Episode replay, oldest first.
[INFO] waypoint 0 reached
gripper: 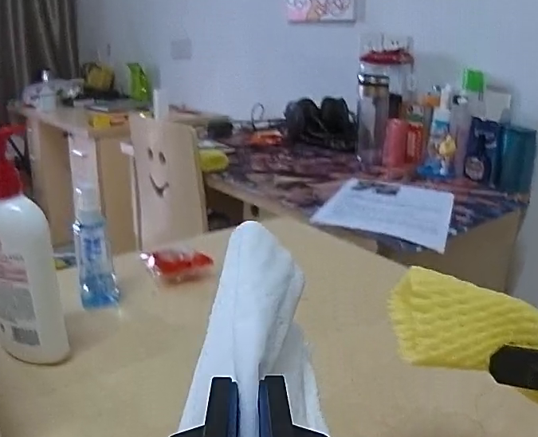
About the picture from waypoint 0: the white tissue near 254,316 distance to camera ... 13.5 centimeters
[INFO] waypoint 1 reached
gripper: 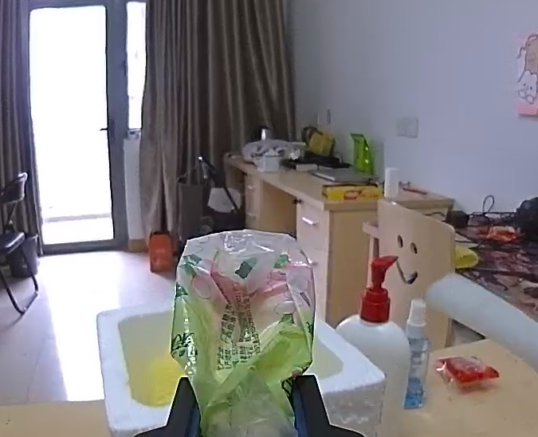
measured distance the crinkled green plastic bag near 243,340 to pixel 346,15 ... 293.1 centimeters
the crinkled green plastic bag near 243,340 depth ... 11.7 centimeters
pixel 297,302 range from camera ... 12.8 centimeters
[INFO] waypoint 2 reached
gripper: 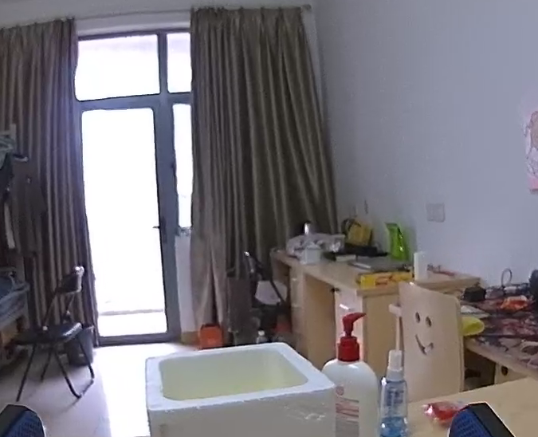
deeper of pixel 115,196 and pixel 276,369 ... pixel 115,196
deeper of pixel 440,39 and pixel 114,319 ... pixel 114,319
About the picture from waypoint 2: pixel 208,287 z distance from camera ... 376.6 centimeters
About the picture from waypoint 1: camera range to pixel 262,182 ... 262.7 centimeters
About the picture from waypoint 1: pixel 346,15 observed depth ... 273.0 centimeters
